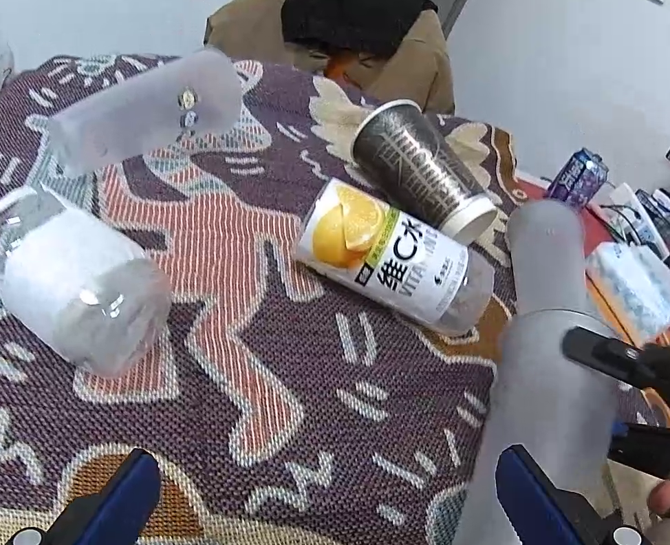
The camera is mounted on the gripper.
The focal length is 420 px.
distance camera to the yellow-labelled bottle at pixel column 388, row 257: 265 mm
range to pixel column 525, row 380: 207 mm
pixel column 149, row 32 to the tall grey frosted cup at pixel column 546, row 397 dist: 1753 mm
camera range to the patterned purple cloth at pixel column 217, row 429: 197 mm
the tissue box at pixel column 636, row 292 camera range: 441 mm
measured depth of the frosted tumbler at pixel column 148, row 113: 302 mm
